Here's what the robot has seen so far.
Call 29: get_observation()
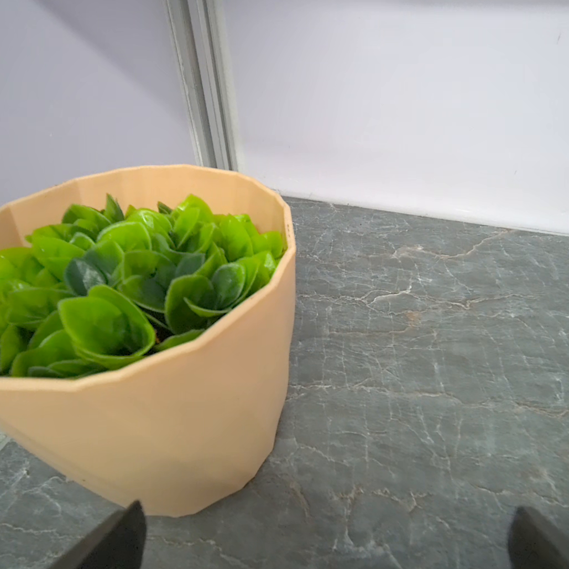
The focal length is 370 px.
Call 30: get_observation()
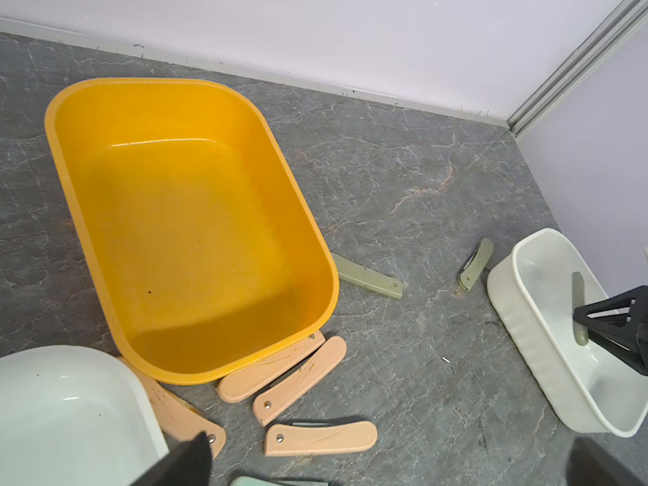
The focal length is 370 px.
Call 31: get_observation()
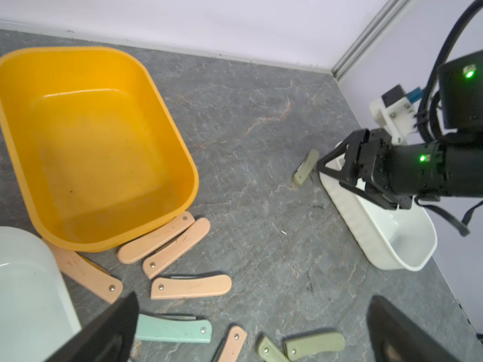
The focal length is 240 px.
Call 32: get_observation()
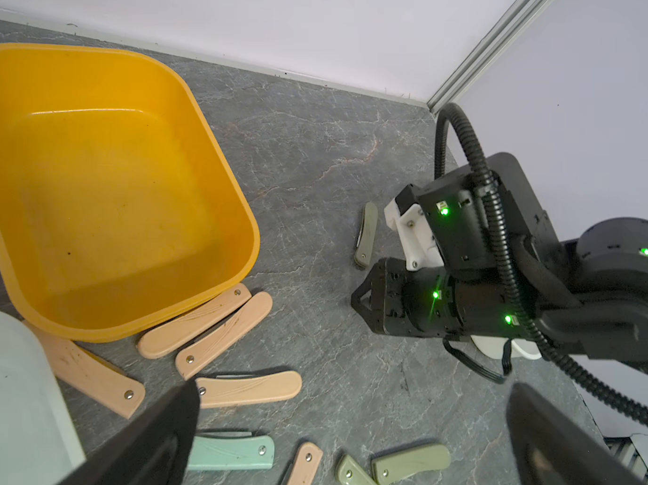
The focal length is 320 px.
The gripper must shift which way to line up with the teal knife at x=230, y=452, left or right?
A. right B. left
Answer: B
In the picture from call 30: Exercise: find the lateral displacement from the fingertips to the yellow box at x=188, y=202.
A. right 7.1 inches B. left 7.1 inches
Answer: B
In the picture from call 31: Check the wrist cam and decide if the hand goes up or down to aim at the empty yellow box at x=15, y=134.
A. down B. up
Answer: B
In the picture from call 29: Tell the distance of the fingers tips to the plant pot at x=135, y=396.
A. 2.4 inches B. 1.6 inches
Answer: A
